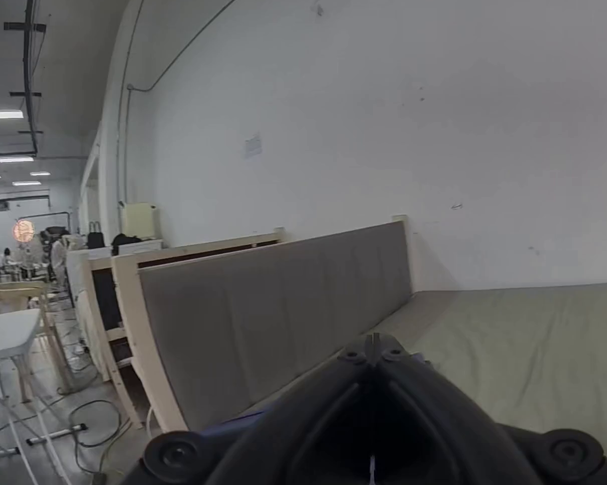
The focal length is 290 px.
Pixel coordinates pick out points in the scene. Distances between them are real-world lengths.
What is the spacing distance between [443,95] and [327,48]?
2.756 ft

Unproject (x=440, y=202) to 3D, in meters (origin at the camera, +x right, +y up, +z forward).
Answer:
(0.624, 0.183, 1.199)

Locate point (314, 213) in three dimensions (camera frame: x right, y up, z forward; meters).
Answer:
(0.065, 0.175, 1.717)

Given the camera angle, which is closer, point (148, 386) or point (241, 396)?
point (148, 386)

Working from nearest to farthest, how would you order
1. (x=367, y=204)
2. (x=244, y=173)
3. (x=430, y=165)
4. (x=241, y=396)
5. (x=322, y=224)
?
(x=241, y=396)
(x=430, y=165)
(x=367, y=204)
(x=322, y=224)
(x=244, y=173)

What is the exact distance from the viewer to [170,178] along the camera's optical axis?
3141 mm

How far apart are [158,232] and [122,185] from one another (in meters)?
0.980

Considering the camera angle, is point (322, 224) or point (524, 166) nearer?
point (524, 166)

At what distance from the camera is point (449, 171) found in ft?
3.756

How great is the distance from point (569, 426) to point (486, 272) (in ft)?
3.059

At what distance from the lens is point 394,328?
931mm

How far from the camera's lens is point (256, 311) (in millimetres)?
657

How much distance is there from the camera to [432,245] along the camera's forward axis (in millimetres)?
1255

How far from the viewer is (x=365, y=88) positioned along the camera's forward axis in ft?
4.495

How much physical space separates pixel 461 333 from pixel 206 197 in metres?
2.396

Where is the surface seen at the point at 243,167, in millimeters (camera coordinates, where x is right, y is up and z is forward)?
(-478, 562, 2144)

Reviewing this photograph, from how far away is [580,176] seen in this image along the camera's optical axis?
0.744 meters

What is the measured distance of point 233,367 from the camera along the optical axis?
596 millimetres

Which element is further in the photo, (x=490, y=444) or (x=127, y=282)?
(x=127, y=282)

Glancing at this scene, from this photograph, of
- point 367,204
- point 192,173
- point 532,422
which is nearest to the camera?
point 532,422

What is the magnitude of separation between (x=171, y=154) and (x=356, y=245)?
9.578 ft

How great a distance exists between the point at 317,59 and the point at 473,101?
1.020 m

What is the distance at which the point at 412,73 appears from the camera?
117.7 cm
